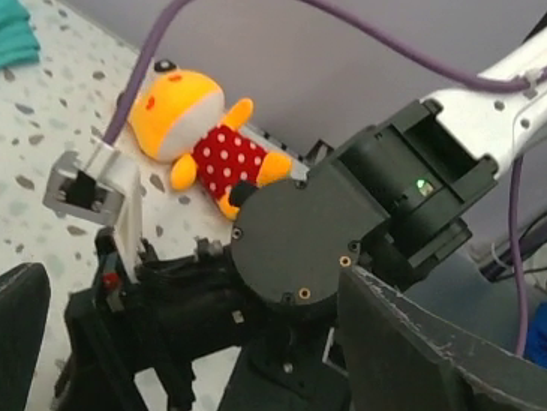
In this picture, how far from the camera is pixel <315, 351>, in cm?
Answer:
Roughly 61.2 centimetres.
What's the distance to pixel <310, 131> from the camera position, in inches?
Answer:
It's about 33.4 inches away.
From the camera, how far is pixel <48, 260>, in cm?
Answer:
The depth is 52.3 centimetres.
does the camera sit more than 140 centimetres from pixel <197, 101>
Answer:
no
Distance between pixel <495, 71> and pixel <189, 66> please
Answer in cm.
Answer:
They're about 56.3 centimetres apart.
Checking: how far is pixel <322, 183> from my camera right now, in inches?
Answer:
Close to 10.7 inches.
